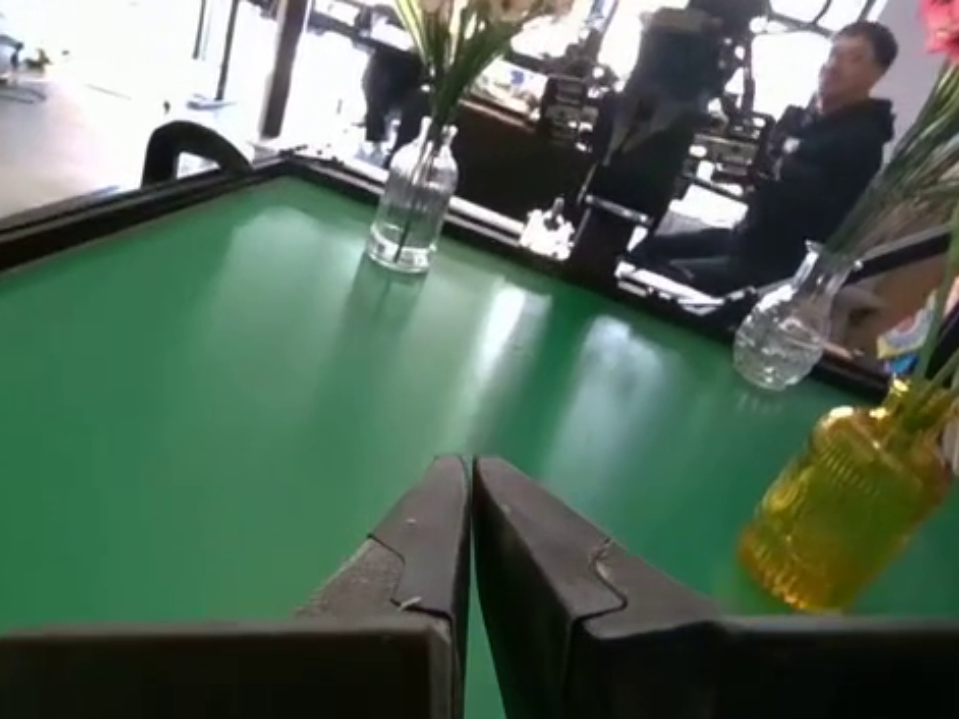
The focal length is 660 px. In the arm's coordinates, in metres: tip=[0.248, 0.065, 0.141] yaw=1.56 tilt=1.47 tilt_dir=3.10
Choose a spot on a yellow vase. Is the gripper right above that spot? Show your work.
Yellow vase: pixel (856, 491)
Going straight down, the gripper lands: below the picture
Offset right in the picture ≈ 0.245 m
Offset up in the picture ≈ 0.181 m
Picture right, in the arm's axes = (cos(yaw), sin(yaw)) = (cos(1.56), sin(1.56)) = (0.011, 1.000)
Picture up, in the arm's axes = (-sin(yaw), cos(yaw)) = (-1.000, 0.011)
Move = offset right · picture right + offset up · picture up = 0.245 · (0.011, 1.000) + 0.181 · (-1.000, 0.011) = (-0.178, 0.247) m
New position = tip + move = (0.248, 0.065) + (-0.178, 0.247) = (0.070, 0.312) m
Distance to move = √((-0.178)² + 0.247²) = 0.304 m
Lined up (within 0.02 m)? 0.304 ≥ 0.02, so no
